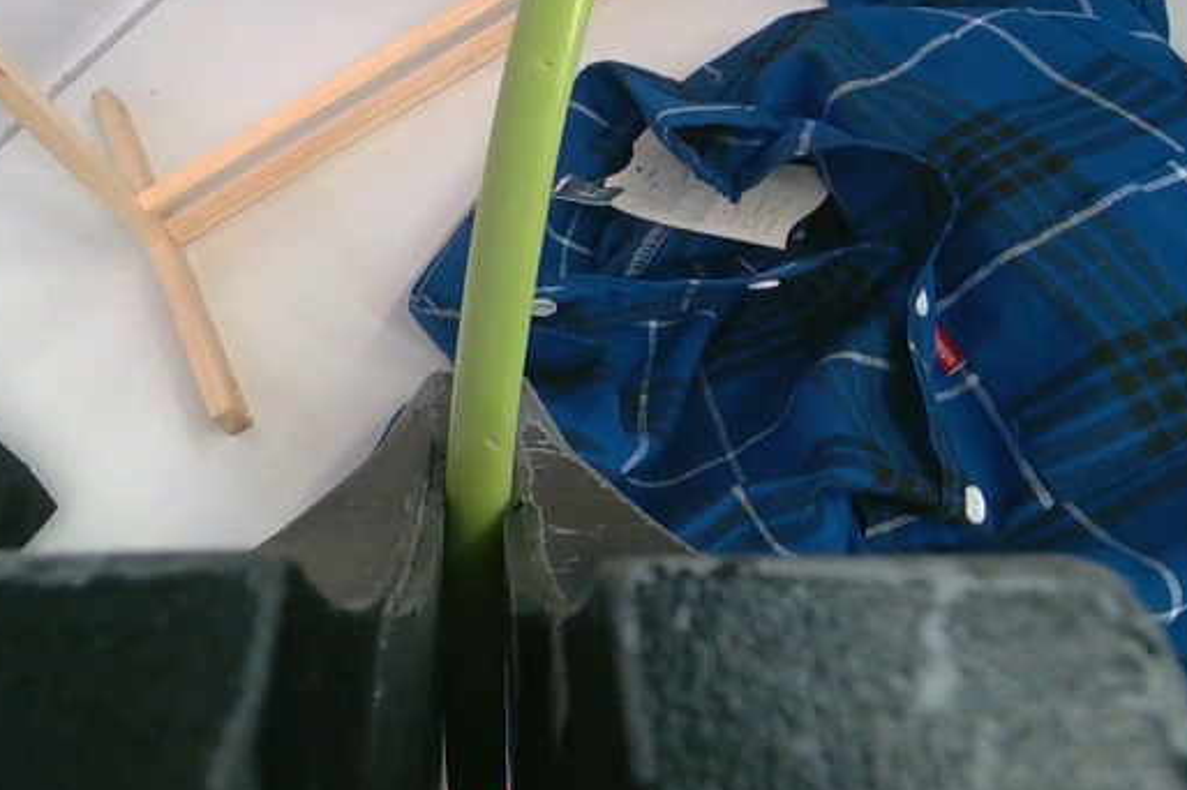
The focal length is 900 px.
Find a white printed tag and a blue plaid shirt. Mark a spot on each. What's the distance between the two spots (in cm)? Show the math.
White printed tag: at (659, 190), depth ~ 42.0 cm
Blue plaid shirt: at (973, 363), depth ~ 32.4 cm
Gap across the image ~ 12.1 cm
Depth gap = 42.0 - 32.4 = 9.6 cm
Distance = sqrt(gap across the image**2 + depth gap**2) = sqrt(12.1**2 + 9.6**2) = 15.4 cm
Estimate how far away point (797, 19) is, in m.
0.43
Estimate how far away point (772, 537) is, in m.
0.27
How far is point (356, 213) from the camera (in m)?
0.51
